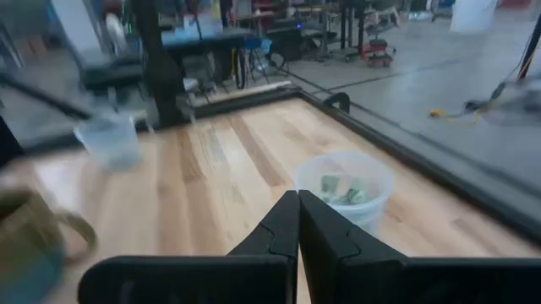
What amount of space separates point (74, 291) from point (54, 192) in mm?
262

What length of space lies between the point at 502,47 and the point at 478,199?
532.1 cm

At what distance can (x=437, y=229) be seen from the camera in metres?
0.338

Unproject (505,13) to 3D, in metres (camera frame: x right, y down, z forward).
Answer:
(4.260, -2.557, 4.971)

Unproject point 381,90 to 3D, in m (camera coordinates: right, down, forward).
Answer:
(1.300, -0.737, 3.238)

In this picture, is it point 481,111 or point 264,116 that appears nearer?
point 264,116

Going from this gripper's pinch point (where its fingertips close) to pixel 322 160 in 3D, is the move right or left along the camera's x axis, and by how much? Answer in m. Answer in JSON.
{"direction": "right", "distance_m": 0.056}

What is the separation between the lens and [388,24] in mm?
4665

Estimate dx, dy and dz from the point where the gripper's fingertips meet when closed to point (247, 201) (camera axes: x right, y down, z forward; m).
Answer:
(-0.048, 0.056, 0.312)

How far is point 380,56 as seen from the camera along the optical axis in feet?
13.941

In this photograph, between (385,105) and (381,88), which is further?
(381,88)

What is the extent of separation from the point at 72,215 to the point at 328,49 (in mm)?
4951

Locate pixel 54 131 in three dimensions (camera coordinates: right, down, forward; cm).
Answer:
(-57.3, -5.7, 71.6)

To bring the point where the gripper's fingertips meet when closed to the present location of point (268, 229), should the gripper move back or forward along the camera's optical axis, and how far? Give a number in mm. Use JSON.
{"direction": "back", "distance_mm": 38}

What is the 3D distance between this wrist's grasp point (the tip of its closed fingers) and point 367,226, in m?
0.220

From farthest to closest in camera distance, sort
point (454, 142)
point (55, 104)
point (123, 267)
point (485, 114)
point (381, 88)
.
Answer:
point (381, 88) → point (485, 114) → point (454, 142) → point (55, 104) → point (123, 267)

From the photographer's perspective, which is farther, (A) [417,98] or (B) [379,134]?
(A) [417,98]

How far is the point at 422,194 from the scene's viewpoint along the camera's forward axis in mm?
394

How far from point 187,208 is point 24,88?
1.590 ft

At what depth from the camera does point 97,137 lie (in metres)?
0.505

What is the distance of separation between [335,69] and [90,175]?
409.7 centimetres

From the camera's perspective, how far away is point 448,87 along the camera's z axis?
3120mm

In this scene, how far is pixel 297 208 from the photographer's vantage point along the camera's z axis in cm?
8.7

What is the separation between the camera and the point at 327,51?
470.0 centimetres

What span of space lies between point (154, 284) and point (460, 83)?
3973 millimetres

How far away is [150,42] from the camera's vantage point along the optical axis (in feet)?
1.987

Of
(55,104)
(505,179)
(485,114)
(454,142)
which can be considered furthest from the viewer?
(485,114)
